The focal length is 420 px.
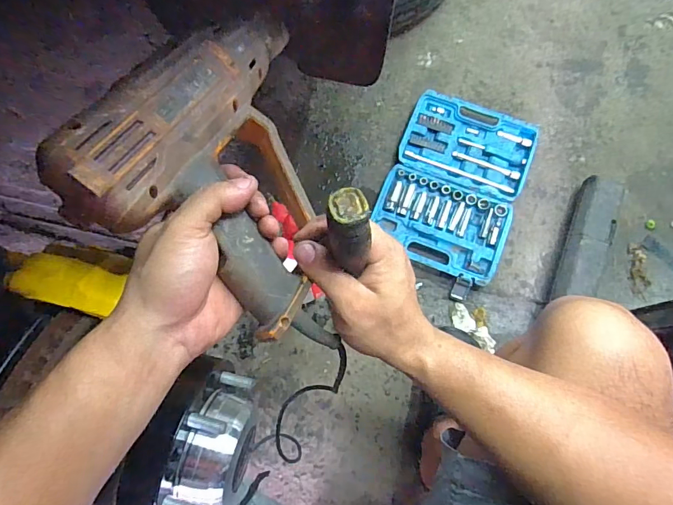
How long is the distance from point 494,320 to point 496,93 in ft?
1.731

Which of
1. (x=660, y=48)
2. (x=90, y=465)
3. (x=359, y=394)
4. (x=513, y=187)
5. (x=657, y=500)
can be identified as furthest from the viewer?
(x=660, y=48)

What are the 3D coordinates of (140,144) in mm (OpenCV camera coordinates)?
(-116, -64, 252)

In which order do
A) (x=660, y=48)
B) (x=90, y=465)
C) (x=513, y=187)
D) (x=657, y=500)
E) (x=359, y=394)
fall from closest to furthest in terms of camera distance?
(x=90, y=465) → (x=657, y=500) → (x=359, y=394) → (x=513, y=187) → (x=660, y=48)

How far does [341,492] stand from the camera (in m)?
0.785

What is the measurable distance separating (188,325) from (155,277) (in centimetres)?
3.8

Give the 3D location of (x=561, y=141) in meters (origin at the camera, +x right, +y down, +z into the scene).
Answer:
(0.509, -0.251, 0.957)

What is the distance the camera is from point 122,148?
0.245m

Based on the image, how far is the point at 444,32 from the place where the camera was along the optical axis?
3.427 ft

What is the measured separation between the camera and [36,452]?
231 mm

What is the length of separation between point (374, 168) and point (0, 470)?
2.703ft

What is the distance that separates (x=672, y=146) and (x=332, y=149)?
0.749 m

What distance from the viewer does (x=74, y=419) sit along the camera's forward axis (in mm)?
240

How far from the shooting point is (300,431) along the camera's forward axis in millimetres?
811

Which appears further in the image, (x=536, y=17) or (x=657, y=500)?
(x=536, y=17)

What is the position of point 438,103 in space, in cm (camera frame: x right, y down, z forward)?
(22.9, -33.4, 95.1)

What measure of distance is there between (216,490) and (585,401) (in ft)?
1.048

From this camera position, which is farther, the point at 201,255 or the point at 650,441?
the point at 650,441

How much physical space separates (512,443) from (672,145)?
95.0 centimetres

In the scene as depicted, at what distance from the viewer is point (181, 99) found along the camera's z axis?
10.78 inches

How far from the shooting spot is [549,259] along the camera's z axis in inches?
34.29

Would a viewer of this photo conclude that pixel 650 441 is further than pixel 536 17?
No

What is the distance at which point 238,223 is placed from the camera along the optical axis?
0.971ft
